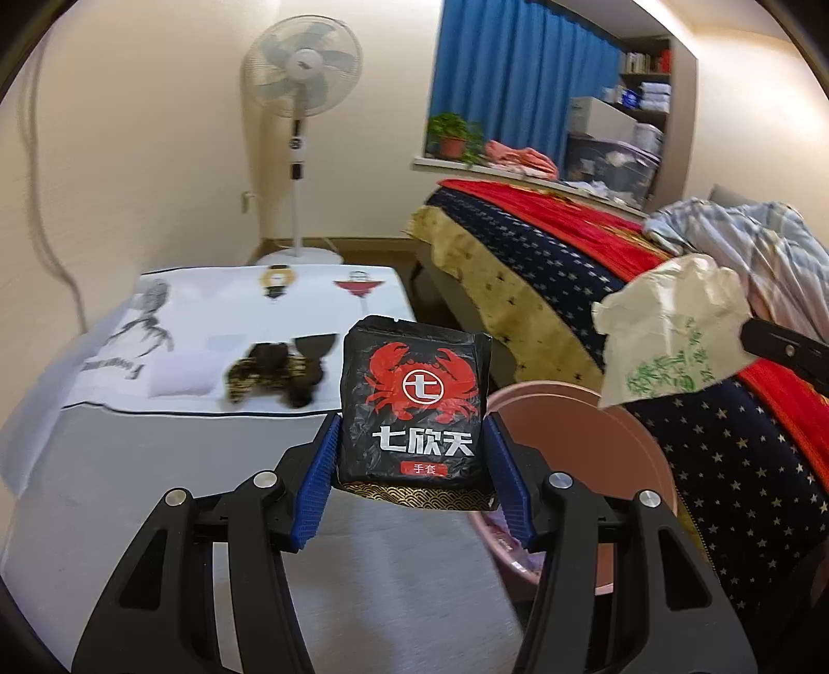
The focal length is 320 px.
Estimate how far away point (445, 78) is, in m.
1.606
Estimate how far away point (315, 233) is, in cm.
145.4
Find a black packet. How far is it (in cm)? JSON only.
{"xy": [413, 384], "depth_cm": 12.6}
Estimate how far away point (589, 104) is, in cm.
157.1
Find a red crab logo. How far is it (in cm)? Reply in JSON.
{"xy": [444, 387], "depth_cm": 12.7}
